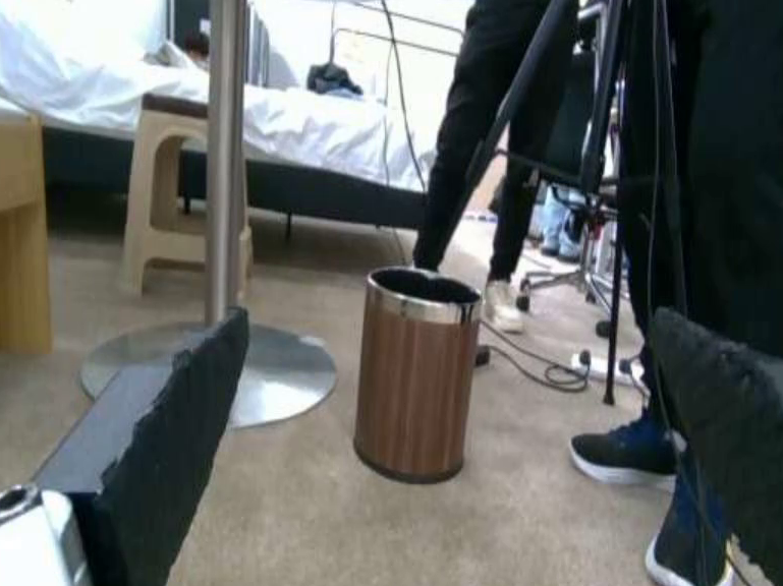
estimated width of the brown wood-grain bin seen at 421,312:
8.5 inches.
